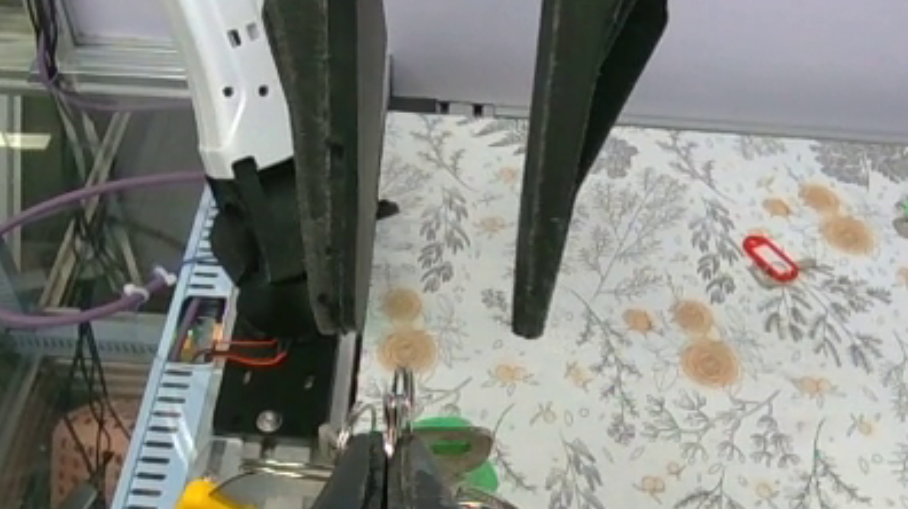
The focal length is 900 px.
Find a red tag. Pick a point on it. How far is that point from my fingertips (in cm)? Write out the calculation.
Where the fingertips would meet: at (391, 452), depth ~ 14.9 cm
Red tag: at (766, 255), depth ~ 65.9 cm
Forward = object depth - fingertip depth = 65.9 - 14.9 = 51.0 cm
Right of the fingertips ~ 27.4 cm
Down from the fingertips ~ -8.1 cm
Distance = sqrt(forward**2 + right**2 + down**2) = sqrt(51.0**2 + 27.4**2 + (-8.1)**2) = 58.5 cm
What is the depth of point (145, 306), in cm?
61.8
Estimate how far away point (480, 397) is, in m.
0.576
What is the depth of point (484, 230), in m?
0.669
